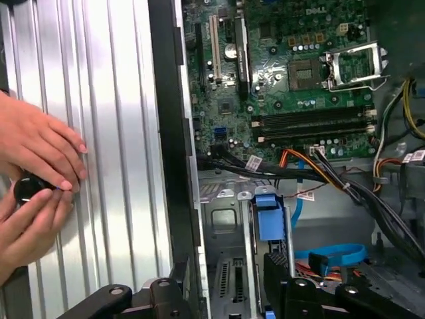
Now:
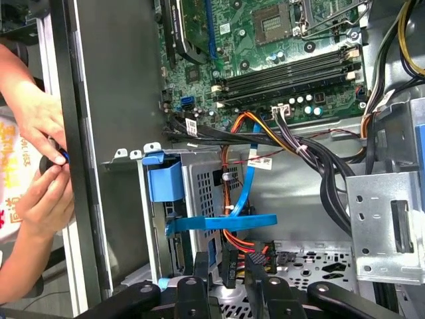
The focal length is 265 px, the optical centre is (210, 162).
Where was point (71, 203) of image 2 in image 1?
[55, 233]
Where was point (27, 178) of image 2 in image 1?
out of view
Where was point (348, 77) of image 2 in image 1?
[369, 130]
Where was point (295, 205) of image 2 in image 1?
[312, 227]
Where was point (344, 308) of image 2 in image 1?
on the gripper
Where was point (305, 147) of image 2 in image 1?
[348, 184]
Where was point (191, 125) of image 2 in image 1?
[255, 161]
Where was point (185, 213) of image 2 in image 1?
[284, 248]
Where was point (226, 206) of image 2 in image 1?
hidden
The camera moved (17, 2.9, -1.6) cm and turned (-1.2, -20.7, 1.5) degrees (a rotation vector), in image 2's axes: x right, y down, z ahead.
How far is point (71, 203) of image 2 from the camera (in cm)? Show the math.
Same point in image 1: (55, 233)
Lens distortion: small
Corrected for the turn = (55, 233) rotated by (1.2, 20.7, -1.5) degrees = (167, 221)
Parallax in x = 167 - 71 = 96 px
Pixels from centre = 167 - 210 = -43 px
Depth = (focal length * move right - pixels from centre * move ahead) / parallax = (265 * 17 - (-43) * (-1.6)) / 96 = (4505 - 68.8) / 96 = 4436.2 / 96 = 46.2 cm
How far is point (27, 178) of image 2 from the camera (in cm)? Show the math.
Same point in image 1: out of view, so can't triangulate
Depth ~ 64.6 cm
